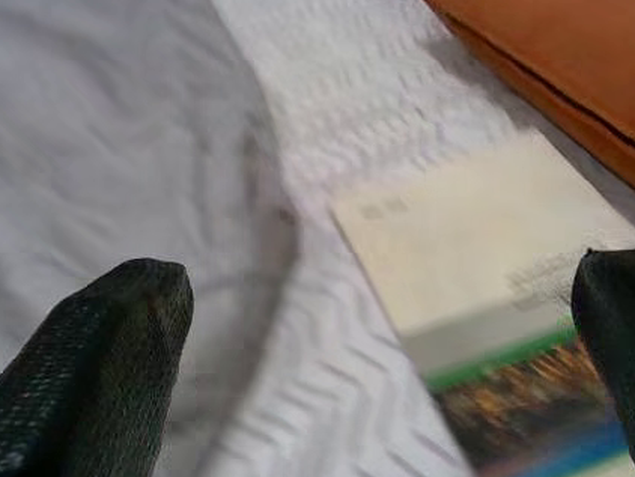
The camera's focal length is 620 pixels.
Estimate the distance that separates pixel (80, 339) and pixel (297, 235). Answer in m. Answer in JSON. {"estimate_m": 0.399}
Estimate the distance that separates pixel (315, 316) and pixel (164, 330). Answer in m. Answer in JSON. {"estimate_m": 0.330}
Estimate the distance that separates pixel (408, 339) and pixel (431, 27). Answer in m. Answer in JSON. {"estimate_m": 0.420}
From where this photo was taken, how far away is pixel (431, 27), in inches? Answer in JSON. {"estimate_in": 26.8}
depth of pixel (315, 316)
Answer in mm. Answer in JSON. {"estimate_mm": 421}
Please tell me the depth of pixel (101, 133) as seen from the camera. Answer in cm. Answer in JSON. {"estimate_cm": 56.1}
